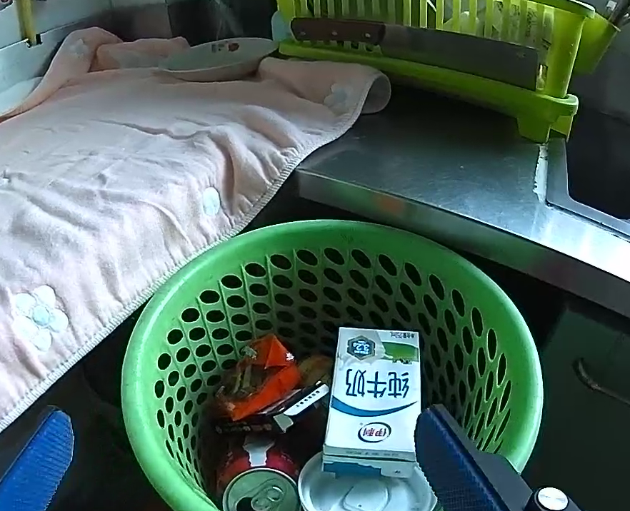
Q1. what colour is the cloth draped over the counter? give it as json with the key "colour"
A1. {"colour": "pink"}

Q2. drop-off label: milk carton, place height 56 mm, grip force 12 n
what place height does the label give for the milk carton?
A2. the label gives a place height of 56 mm.

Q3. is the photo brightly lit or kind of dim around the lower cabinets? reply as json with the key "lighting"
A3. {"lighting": "dim"}

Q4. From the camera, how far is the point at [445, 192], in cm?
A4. around 35.8 cm

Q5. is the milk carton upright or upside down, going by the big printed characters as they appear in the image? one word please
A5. inverted

